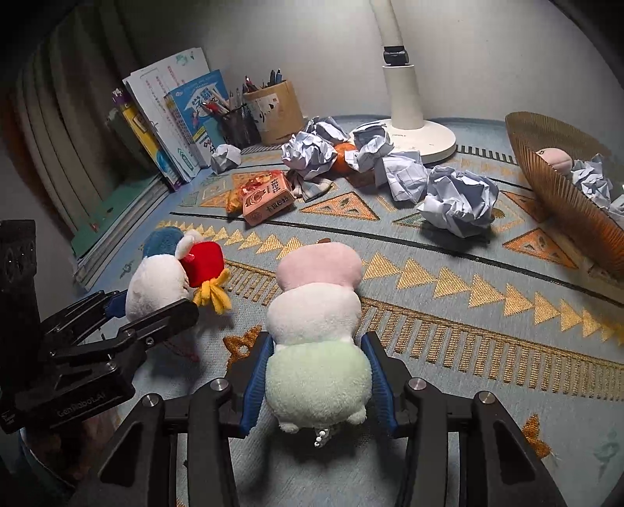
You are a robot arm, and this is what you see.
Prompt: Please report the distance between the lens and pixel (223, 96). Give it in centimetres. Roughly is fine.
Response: roughly 42 cm

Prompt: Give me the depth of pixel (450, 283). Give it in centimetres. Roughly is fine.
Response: roughly 15 cm

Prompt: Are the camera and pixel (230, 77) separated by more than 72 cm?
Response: no

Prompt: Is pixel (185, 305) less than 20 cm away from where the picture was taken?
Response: yes

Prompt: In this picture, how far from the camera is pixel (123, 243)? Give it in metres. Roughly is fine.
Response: roughly 0.38 m

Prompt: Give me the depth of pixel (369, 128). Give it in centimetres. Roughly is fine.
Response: roughly 19 cm

